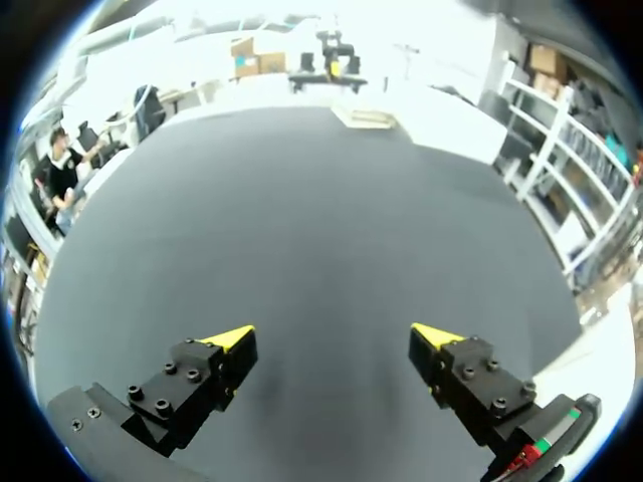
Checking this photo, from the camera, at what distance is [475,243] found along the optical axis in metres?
0.293

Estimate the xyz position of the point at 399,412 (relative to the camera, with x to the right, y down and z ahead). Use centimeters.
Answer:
(6.3, 15.3, 15.1)

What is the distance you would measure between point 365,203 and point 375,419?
28.4cm

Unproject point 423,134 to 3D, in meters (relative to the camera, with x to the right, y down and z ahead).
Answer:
(0.248, -0.315, 0.481)

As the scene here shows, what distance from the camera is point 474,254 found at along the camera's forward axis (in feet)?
0.914

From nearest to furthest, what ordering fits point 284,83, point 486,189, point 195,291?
point 195,291
point 486,189
point 284,83

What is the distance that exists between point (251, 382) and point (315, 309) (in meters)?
0.099

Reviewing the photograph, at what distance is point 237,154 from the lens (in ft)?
1.293

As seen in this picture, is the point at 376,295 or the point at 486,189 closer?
the point at 376,295

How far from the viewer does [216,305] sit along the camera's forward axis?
7.92 inches

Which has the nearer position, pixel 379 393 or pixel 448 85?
pixel 379 393

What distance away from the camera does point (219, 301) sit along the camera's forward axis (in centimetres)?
20.4

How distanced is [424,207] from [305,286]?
0.778ft

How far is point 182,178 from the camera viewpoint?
0.338 metres

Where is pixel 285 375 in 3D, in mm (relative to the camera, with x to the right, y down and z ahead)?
(-42, 115, 169)

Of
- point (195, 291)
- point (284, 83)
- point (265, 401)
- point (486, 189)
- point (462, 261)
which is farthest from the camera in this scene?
point (284, 83)

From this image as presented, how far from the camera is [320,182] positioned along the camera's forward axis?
34.4 cm

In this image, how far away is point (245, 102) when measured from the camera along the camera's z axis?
2.269 ft

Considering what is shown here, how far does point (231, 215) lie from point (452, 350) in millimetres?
302

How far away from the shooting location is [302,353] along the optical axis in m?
0.183

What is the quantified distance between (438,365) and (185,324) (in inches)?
9.21

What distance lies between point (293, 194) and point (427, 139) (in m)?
0.428

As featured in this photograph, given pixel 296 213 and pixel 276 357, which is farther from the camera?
pixel 296 213
